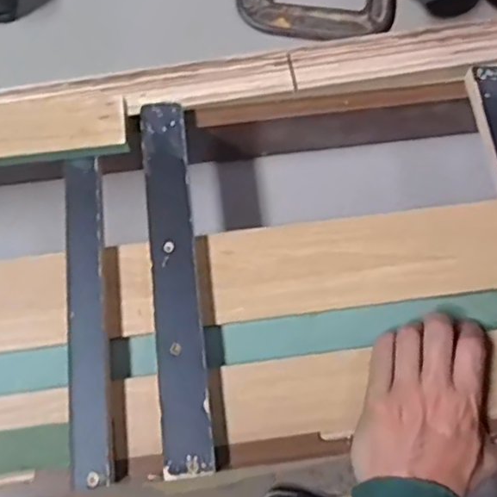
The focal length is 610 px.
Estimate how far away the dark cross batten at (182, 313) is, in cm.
48.3
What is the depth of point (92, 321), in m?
0.462
